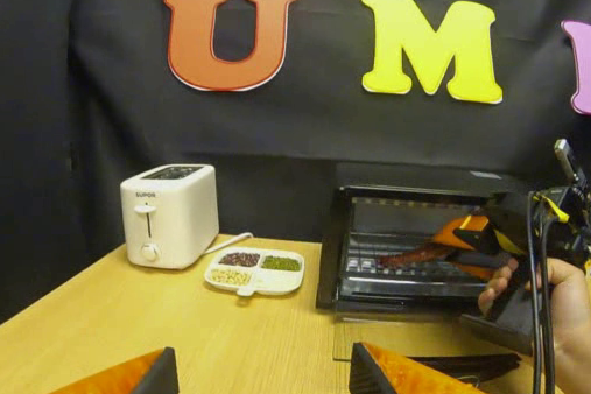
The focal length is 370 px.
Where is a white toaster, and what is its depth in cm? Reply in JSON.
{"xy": [168, 195], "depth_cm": 51.9}
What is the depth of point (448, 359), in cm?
34.4
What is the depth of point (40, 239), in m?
0.65
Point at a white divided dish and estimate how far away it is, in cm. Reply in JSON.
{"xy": [236, 273], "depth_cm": 54.7}
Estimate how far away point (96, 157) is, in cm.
77.7
